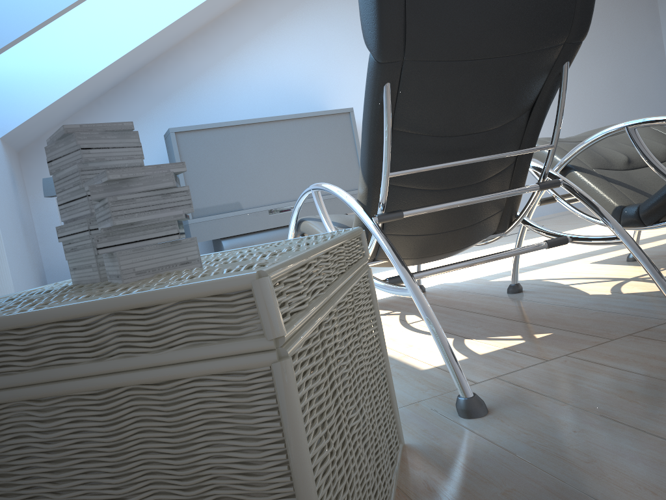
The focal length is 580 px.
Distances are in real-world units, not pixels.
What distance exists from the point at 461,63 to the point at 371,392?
1.04 m

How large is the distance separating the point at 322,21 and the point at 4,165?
318 cm

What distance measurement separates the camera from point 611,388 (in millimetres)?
1419

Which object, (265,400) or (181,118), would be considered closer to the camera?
(265,400)

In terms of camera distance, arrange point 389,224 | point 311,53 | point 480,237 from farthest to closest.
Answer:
point 311,53
point 480,237
point 389,224

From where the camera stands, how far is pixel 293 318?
2.16 ft

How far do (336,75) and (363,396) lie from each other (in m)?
5.10

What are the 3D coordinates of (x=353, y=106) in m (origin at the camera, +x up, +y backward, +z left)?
(1.43, -5.77, -0.20)

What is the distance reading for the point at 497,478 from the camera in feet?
3.61

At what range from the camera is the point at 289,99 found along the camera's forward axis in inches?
219

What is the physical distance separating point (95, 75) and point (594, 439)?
14.2 ft

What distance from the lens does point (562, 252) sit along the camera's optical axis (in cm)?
378

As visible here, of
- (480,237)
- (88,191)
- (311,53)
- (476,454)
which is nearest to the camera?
(88,191)

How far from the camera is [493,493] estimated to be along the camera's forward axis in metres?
1.05

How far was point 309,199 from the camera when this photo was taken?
5144 millimetres

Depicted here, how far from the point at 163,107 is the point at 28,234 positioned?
159cm

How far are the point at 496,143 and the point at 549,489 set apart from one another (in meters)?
1.21

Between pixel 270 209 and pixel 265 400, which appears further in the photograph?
pixel 270 209

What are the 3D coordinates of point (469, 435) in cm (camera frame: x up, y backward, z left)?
(-42, -131, -31)

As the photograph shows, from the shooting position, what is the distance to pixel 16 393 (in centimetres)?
65

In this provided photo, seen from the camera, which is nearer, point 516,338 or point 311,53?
point 516,338

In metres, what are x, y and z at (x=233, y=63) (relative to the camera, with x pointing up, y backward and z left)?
(1.74, -5.38, 0.92)

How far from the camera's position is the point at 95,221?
1.06 meters
